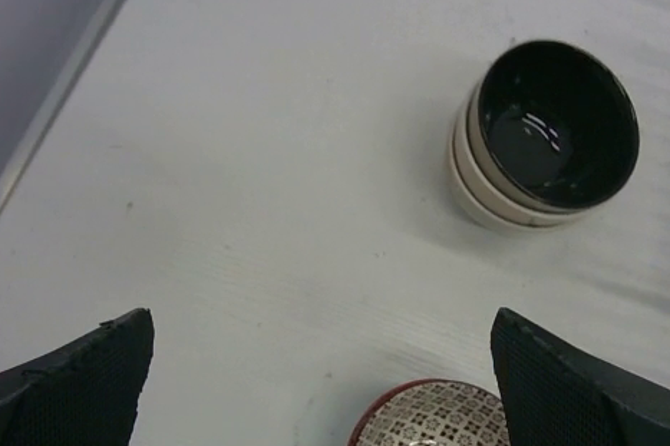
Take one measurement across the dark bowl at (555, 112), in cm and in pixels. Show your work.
Real span ≈ 11.2 cm
Edges: (495, 62), (620, 187)
Span in the image = √((620 - 495)² + (187 - 62)²) = 177 px
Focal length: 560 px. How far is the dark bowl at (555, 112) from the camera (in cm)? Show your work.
Distance from the camera = focal length · real span / span in the image = 560 · 11.2 / 177 = 35.4 cm
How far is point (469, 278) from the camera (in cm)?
42.8
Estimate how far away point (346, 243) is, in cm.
42.4
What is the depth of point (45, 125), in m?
0.422
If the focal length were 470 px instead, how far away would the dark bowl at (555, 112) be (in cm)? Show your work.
Distance from the camera = focal length · real span / span in the image = 470 · 11.2 / 177 = 29.7 cm
